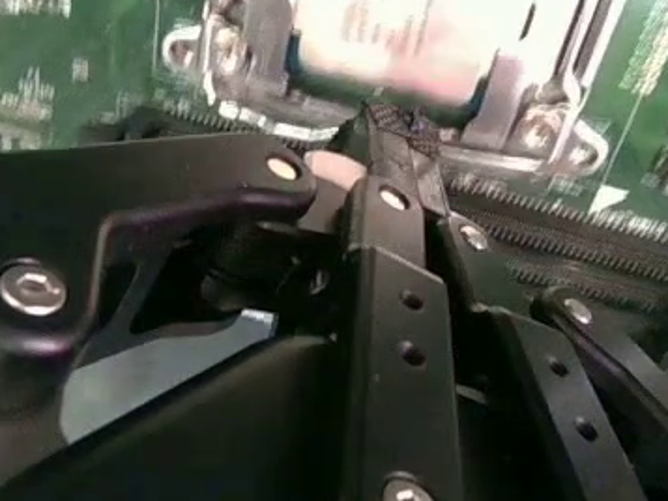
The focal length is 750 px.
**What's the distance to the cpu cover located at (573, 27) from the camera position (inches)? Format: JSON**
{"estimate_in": 5.7}

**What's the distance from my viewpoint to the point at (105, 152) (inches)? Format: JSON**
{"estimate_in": 3.7}

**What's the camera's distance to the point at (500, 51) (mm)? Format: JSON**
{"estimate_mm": 148}

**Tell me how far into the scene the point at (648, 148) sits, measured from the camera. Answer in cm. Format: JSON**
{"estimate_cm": 16.1}

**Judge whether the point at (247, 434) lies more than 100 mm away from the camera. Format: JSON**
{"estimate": false}

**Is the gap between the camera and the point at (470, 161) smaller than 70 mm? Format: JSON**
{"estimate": false}

